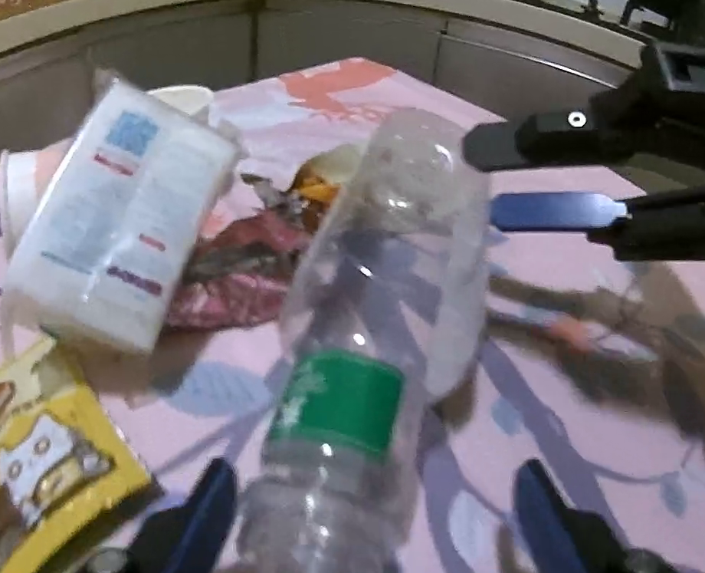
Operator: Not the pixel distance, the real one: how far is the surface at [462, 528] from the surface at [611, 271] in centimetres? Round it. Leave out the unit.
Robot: 20
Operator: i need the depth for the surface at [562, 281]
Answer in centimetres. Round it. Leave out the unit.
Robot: 25
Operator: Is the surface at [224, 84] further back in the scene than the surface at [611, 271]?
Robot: yes
